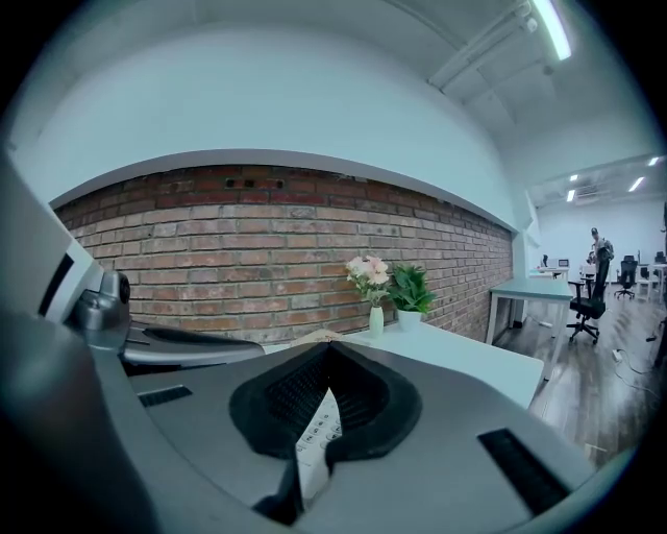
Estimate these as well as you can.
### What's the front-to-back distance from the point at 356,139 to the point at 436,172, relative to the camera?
around 16.1 centimetres

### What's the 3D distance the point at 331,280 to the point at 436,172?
around 79.6 centimetres

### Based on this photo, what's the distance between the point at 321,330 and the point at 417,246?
around 65.4 centimetres

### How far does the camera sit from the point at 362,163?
around 53.4 centimetres

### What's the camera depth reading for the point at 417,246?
around 79.9 centimetres

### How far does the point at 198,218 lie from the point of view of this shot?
around 47.1 centimetres

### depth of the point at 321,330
around 58.8 centimetres

